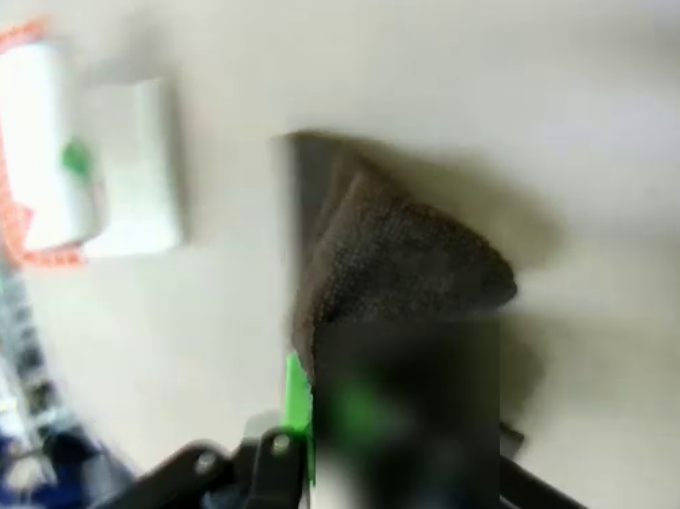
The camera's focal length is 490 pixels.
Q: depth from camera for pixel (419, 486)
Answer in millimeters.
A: Close to 85 mm.
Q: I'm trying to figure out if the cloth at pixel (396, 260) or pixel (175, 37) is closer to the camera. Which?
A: I'd say the cloth at pixel (396, 260).
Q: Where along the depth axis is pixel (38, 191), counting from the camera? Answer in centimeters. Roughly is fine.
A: 21 cm.
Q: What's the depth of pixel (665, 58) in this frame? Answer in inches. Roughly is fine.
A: The depth is 5 in.
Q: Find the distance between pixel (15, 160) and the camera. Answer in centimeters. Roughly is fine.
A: Roughly 20 cm.
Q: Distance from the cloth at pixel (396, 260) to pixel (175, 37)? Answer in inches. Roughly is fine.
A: Around 7 in, point to point.
